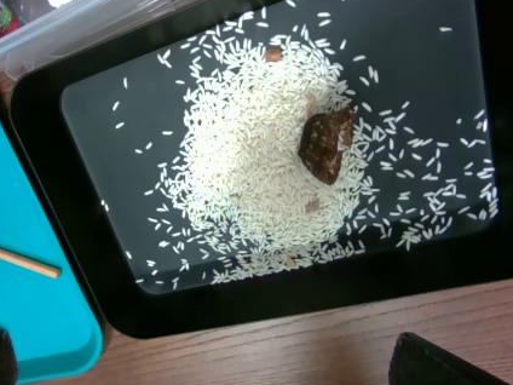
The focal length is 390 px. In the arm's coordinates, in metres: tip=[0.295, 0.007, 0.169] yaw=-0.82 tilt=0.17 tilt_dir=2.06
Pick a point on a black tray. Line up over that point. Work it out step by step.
Black tray: pixel (493, 253)
Going straight down, the gripper lands at: (246, 164)
Error right in the picture ≈ 0.152 m
Error up in the picture ≈ -0.044 m
Picture right, in the arm's axes = (cos(yaw), sin(yaw)) = (cos(-0.82), sin(-0.82)) = (0.682, -0.731)
Picture up, in the arm's axes = (-sin(yaw), cos(yaw)) = (0.731, 0.682)
Move = error right × picture right + error up × picture up = 0.152 × (0.682, -0.731) + (-0.044) × (0.731, 0.682) = (0.072, -0.141) m
New position = tip + move = (0.295, 0.007) + (0.072, -0.141) = (0.367, -0.134) m
Distance to move = √(0.072² + (-0.141)²) = 0.158 m
Lined up to begin with (within 0.02 m)? 0.158 ≥ 0.02, so no
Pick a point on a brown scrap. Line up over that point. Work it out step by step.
Brown scrap: pixel (329, 127)
Going straight down, the gripper lands at: (246, 164)
Error right in the picture ≈ 0.046 m
Error up in the picture ≈ 0.028 m
Picture right, in the arm's axes = (cos(yaw), sin(yaw)) = (cos(-0.82), sin(-0.82)) = (0.682, -0.731)
Picture up, in the arm's axes = (-sin(yaw), cos(yaw)) = (0.731, 0.682)
Move = error right × picture right + error up × picture up = 0.046 × (0.682, -0.731) + 0.028 × (0.731, 0.682) = (0.052, -0.015) m
New position = tip + move = (0.295, 0.007) + (0.052, -0.015) = (0.347, -0.008) m
Distance to move = √(0.052² + (-0.015)²) = 0.054 m
Lined up to begin with (within 0.02 m)? 0.054 ≥ 0.02, so no
